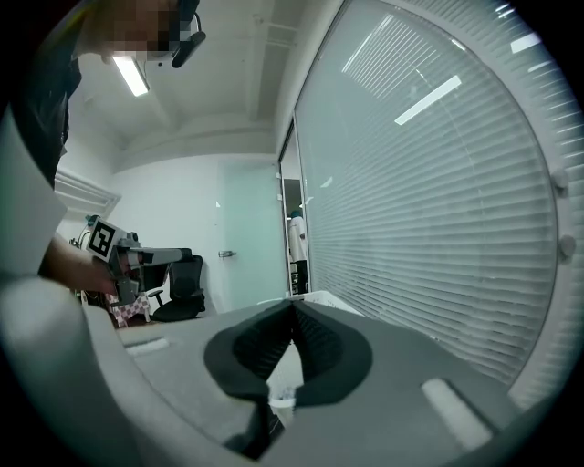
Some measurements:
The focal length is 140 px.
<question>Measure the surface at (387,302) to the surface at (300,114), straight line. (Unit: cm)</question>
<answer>142.9 centimeters or so.</answer>
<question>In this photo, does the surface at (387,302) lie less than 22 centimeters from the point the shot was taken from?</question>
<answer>No</answer>
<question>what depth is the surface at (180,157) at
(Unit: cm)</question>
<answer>Its depth is about 169.9 centimeters.</answer>
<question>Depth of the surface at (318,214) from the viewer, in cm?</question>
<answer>86.7 centimeters.</answer>
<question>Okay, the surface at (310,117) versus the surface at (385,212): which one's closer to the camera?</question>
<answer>Pretty sure it's the surface at (385,212).</answer>
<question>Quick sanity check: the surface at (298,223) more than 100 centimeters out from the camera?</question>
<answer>Yes</answer>
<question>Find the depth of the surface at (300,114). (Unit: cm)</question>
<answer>The surface at (300,114) sits about 98.2 centimeters away.</answer>
